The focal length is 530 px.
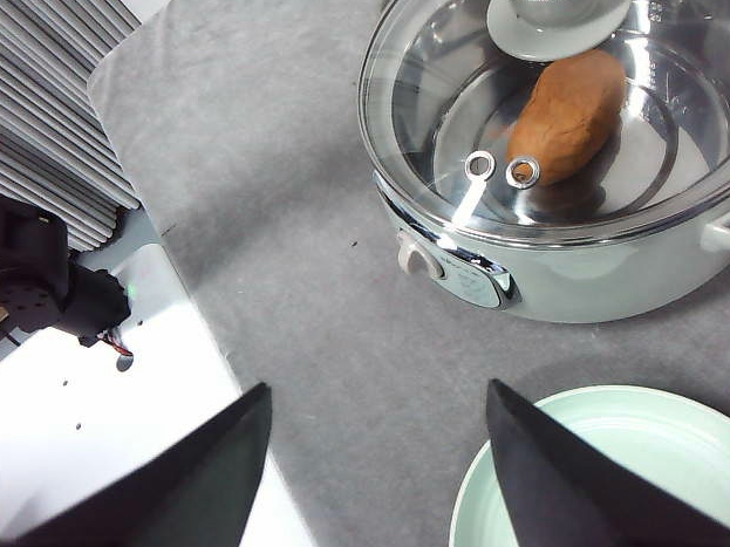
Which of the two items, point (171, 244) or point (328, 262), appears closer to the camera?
point (328, 262)

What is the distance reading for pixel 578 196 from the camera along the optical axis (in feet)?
1.213

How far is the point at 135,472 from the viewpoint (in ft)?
0.278

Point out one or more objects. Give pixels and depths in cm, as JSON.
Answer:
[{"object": "grey mat", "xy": [285, 227], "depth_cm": 49.4}, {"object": "steamer", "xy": [554, 274], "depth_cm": 27.7}, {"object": "green plate", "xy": [660, 450], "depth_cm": 31.5}, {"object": "orange-brown potato", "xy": [566, 117], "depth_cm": 31.5}]

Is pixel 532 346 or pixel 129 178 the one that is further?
pixel 129 178

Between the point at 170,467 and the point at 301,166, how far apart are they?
45.0cm

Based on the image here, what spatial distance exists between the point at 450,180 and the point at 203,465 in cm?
33.9

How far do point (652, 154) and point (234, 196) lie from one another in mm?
369

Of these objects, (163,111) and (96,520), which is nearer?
(96,520)

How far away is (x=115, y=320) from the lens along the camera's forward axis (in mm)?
513

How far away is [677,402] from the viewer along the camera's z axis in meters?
0.304

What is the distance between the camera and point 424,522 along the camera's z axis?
0.354 metres

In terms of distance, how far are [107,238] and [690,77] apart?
173.1cm

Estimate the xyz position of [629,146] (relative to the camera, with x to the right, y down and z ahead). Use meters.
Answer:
(0.184, -0.088, 0.366)

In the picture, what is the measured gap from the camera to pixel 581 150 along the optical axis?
1.059 feet

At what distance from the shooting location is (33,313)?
43.5 cm

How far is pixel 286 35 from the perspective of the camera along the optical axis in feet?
1.959

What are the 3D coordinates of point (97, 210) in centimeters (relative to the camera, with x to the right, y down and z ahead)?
(-82.2, -19.5, 166.0)
